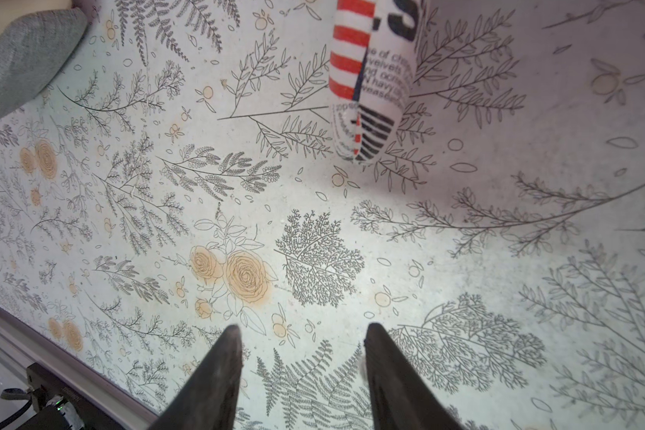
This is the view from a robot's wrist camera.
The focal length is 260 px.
Quick one: gripper-relative move to the flag-printed case at [368, 66], all three components? 0.023m to the right, 0.085m up, 0.039m forward
